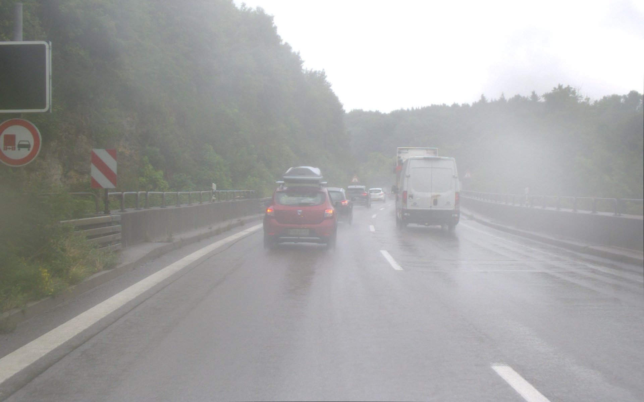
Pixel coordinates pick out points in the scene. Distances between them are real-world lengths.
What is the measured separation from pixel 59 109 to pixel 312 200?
368 inches

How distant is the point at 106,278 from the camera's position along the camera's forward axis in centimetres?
1787

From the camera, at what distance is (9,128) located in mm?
17750

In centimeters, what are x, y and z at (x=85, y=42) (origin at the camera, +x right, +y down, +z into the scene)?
(-364, -238, 1785)

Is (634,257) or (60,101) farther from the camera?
(634,257)

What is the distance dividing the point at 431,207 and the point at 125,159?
691 inches

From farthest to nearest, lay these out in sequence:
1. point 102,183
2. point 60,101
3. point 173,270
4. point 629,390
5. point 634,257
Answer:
point 634,257, point 102,183, point 173,270, point 60,101, point 629,390

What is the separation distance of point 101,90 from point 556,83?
7843 millimetres

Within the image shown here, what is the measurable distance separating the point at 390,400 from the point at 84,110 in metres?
10.8

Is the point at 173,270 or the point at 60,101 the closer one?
the point at 60,101

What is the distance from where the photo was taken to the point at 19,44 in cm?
1762

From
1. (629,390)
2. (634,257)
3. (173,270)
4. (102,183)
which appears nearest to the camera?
(629,390)

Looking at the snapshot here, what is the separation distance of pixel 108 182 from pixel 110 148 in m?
0.65

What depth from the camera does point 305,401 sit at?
8212mm

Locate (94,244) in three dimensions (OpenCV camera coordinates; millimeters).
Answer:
(-3528, 741, 17948)

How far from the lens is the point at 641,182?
19.7m

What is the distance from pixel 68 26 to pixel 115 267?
12.4 ft

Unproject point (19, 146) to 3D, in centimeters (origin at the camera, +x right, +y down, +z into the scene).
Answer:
(-464, -78, 1773)

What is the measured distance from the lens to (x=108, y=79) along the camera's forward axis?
701 inches

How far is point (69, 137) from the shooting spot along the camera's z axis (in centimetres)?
1785

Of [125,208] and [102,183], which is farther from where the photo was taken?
[102,183]

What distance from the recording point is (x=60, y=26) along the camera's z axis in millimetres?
17624

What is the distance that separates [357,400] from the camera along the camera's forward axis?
8.18 metres
